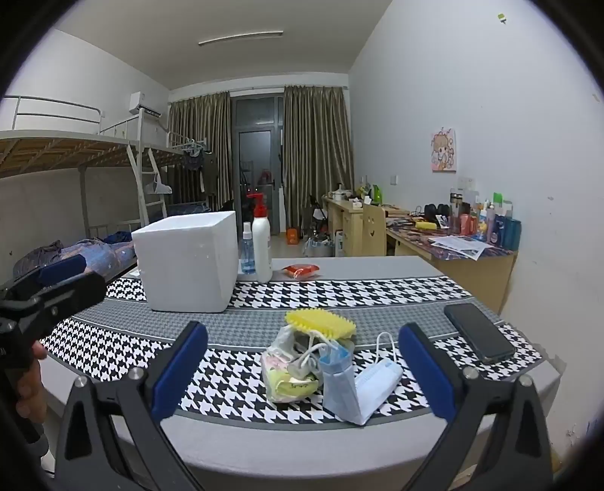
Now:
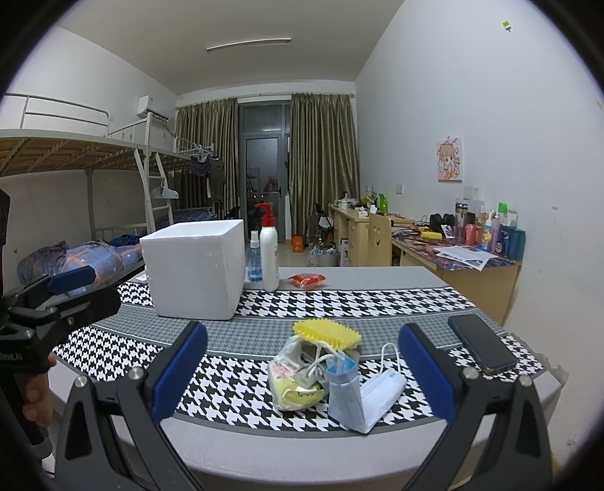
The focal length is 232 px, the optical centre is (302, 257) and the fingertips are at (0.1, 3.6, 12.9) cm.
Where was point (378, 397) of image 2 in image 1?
[374, 388]
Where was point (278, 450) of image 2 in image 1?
[272, 444]
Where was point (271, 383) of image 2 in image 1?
[264, 374]
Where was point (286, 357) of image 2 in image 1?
[279, 348]
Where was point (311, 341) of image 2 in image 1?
[304, 330]
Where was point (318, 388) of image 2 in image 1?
[312, 379]
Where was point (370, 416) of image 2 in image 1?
[365, 408]
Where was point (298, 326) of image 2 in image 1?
[290, 315]
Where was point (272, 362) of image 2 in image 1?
[265, 354]
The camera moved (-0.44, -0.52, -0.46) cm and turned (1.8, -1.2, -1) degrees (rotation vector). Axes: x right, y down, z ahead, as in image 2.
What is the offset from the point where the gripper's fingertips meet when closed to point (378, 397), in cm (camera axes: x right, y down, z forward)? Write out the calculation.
In image 1: (374, 388)
Lens distortion: too large to triangulate
Depth ≈ 21.4 cm
Right of the camera ≈ 8.5 cm
Down from the camera ≈ 15.6 cm
From the fingertips = (right, down, depth) - fingertips = (8.5, 15.6, 21.4) - (0.1, 3.6, 12.9) = (8.4, 12.0, 8.5) cm
Is that point where the fingertips would close? no
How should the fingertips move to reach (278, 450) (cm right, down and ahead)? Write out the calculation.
In image 1: (272, 444)
Lens distortion: too large to triangulate
Depth ≈ 16.5 cm
Right of the camera ≈ -2.3 cm
Down from the camera ≈ 18.7 cm
From the fingertips = (right, down, depth) - fingertips = (-2.3, 18.7, 16.5) - (0.1, 3.6, 12.9) = (-2.4, 15.1, 3.6) cm
Is that point where the fingertips would close? no
